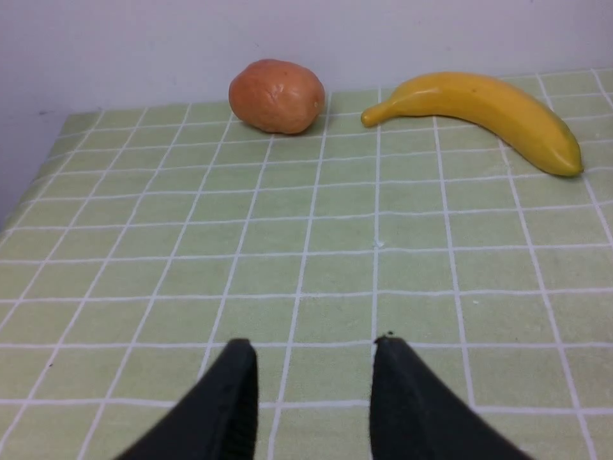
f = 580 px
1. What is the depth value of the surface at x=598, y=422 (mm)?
239
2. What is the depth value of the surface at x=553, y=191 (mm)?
368
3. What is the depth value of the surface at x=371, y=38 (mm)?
498
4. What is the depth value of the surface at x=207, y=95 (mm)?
537
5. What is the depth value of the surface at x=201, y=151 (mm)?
465
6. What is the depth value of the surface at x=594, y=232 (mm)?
333
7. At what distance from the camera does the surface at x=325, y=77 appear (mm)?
522
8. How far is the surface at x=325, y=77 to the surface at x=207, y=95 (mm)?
111
